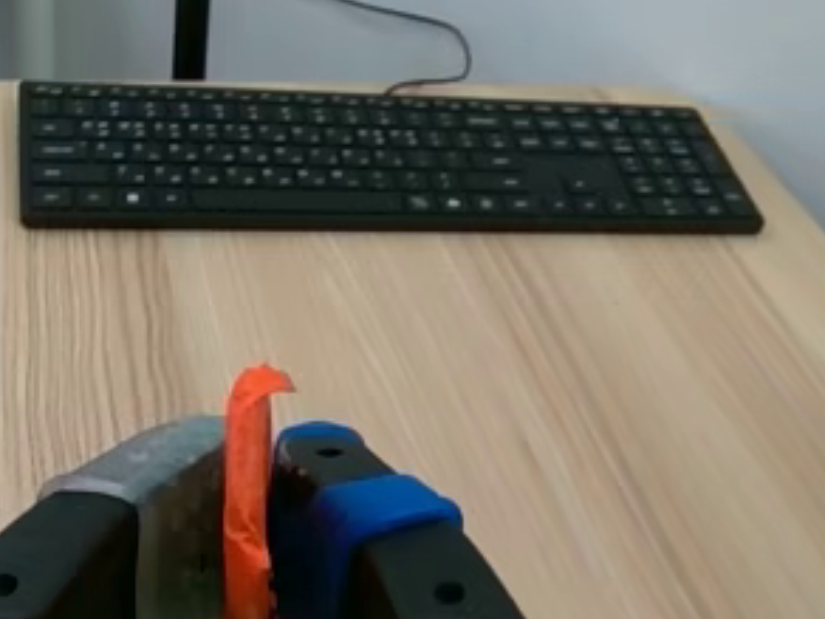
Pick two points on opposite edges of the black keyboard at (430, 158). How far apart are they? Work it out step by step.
True span ≈ 41.2 cm
Edges: (20, 155), (726, 161)
Apparent span = √((726 − 20)² + (161 − 155)²) = 706 px
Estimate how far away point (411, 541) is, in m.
0.099
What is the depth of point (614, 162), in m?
0.654
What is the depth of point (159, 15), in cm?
91.9
